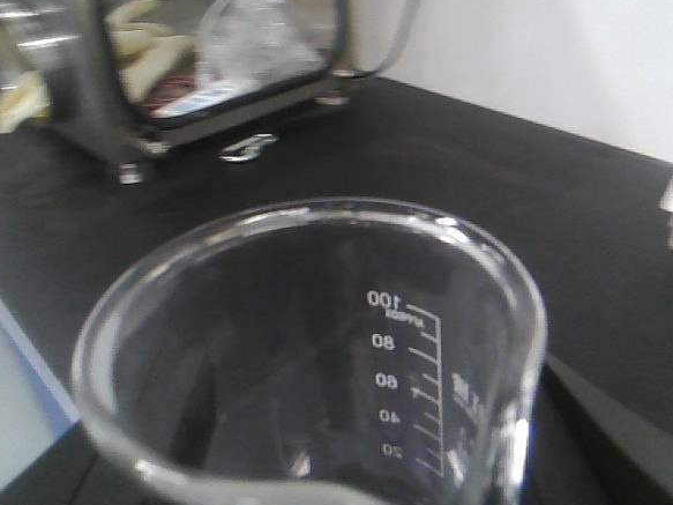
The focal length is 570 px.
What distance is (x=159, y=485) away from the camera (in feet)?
0.240

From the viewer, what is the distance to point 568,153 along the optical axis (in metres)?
0.772

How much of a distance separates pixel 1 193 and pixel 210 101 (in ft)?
0.942

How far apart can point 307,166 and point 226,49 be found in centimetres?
20.7

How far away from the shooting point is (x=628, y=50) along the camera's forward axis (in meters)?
0.728

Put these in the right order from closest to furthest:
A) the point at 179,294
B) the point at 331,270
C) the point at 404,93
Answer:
1. the point at 179,294
2. the point at 331,270
3. the point at 404,93

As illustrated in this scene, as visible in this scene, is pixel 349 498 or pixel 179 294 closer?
pixel 349 498

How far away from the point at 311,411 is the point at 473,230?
0.205 feet

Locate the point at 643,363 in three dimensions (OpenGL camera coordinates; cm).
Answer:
(24.8, -8.9, -46.4)

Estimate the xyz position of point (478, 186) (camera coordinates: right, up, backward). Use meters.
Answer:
(0.176, 0.082, -0.704)

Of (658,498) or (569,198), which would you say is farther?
(569,198)

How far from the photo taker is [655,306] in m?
0.518

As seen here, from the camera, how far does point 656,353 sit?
0.472 m

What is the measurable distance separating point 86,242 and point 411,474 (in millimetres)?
570

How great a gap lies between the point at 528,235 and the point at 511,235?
17 millimetres

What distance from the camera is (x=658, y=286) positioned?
54.1 cm

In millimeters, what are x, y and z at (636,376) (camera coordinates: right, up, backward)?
(236, -97, -452)

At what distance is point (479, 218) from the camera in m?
0.635

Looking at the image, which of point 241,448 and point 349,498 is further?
point 241,448

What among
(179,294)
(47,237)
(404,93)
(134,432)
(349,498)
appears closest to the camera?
(349,498)

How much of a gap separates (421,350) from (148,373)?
6.2 cm

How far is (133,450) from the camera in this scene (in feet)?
0.258

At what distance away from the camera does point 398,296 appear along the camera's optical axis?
134mm
